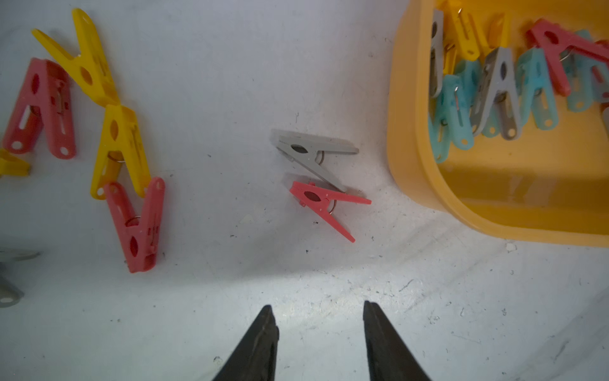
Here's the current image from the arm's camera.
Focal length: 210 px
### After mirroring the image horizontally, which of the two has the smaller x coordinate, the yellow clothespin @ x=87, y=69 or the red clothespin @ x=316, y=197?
the red clothespin

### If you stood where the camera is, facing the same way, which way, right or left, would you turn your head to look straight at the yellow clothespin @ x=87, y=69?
left

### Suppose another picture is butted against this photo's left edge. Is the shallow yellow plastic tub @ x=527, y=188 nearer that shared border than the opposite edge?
no

